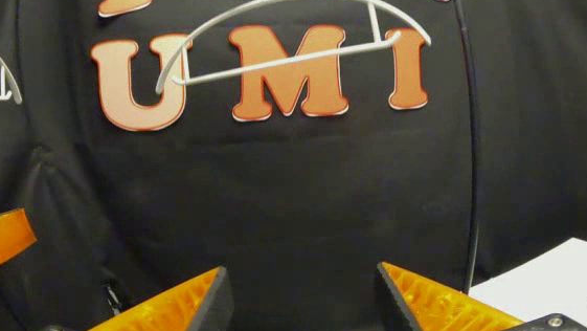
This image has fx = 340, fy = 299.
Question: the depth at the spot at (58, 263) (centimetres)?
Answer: Maybe 84.6 cm.

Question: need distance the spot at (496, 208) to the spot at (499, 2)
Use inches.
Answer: roughly 43.2 in

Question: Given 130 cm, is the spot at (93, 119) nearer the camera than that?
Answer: Yes.

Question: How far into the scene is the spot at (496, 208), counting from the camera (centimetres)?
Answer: Approximately 134.2 cm.

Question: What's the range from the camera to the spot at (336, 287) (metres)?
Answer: Depth: 1.172 m.

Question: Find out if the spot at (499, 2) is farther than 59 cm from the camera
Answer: Yes.

